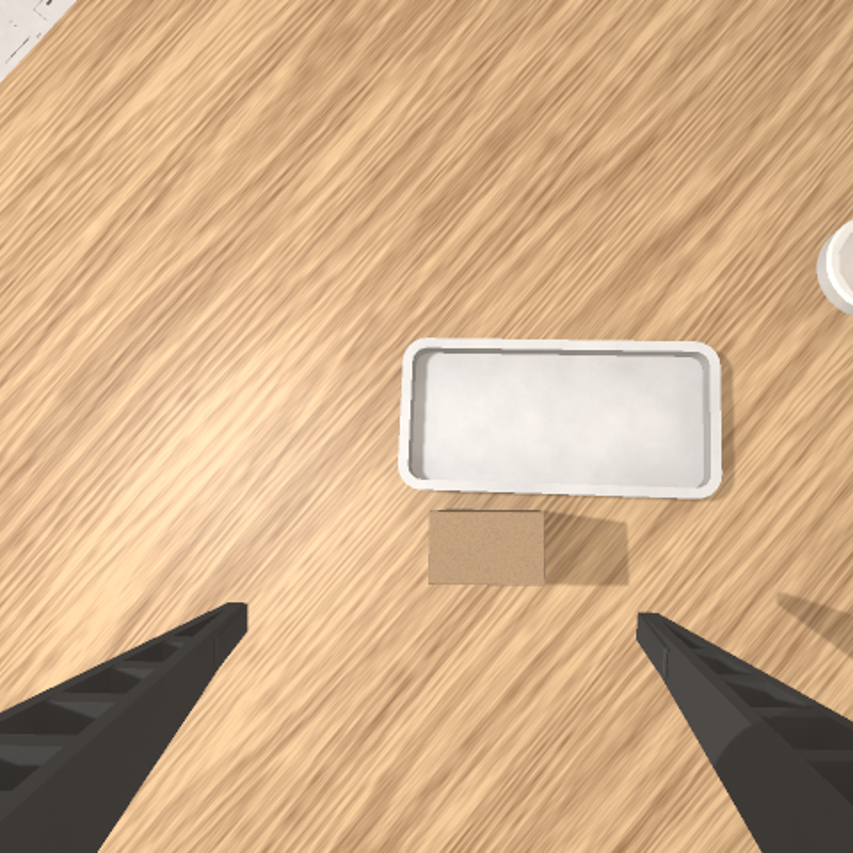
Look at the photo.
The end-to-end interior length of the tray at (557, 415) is 10.0 in.
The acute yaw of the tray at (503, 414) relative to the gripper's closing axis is 0°.
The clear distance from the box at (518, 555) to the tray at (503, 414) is 0.6 in.
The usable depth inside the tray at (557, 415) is 0.8 in.
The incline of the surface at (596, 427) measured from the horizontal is 0°.
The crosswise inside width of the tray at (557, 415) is 4.6 in.
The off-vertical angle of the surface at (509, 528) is 90°.
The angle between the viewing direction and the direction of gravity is 10°.
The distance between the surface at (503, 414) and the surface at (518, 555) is 6.3 in.
